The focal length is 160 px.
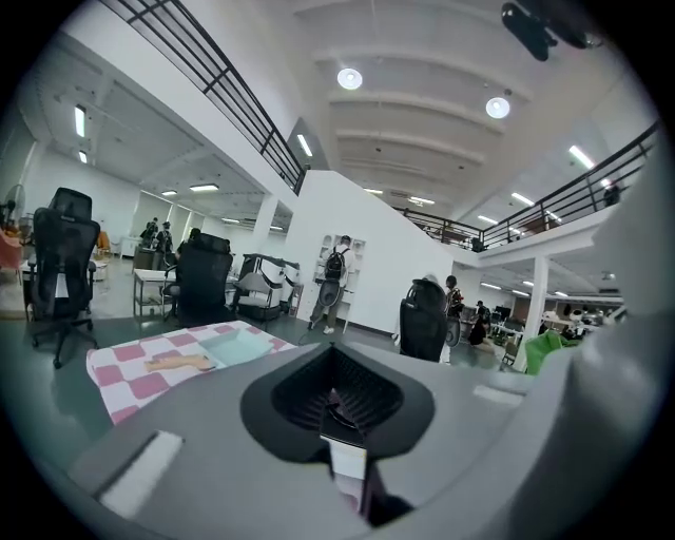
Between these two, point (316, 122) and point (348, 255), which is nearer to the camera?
point (348, 255)

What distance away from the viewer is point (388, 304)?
3070 mm

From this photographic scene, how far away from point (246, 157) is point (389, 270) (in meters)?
3.347

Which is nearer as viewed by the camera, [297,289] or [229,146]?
[229,146]

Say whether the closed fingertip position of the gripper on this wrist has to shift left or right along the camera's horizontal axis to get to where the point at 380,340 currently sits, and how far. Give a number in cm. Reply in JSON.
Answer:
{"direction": "right", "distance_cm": 87.9}

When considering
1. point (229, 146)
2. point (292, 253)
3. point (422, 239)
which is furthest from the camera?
point (292, 253)

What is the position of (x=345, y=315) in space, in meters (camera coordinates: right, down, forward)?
(0.257, 0.987, 3.151)

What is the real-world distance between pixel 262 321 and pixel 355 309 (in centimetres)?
179.6

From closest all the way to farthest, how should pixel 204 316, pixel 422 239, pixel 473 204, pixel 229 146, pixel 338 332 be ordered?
pixel 204 316, pixel 229 146, pixel 338 332, pixel 422 239, pixel 473 204

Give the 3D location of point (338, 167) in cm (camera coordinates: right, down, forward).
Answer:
(20.1, -386.2, 547.6)

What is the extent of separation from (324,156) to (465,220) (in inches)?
219.77

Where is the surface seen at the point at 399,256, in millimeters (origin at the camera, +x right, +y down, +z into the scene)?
(1380, -228, 3147)

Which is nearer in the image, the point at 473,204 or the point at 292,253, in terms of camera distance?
the point at 292,253

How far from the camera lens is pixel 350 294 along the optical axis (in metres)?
3.164

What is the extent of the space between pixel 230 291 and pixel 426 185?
21.558 feet

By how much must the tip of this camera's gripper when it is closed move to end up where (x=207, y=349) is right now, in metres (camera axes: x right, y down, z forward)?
(-0.385, 0.193, 0.260)

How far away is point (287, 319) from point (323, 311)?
0.719 metres

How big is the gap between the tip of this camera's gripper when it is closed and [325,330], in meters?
2.714

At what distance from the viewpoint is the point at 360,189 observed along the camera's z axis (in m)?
3.504

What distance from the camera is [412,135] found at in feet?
12.016

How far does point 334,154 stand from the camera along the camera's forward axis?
504.9 centimetres

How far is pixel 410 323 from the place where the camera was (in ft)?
3.147

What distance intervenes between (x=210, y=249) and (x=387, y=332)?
3.224m

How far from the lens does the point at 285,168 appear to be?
3.426 m

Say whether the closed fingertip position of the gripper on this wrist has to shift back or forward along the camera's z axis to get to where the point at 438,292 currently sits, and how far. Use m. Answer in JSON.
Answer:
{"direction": "forward", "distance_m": 0.641}

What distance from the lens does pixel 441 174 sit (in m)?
4.395

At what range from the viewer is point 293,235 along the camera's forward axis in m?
3.659
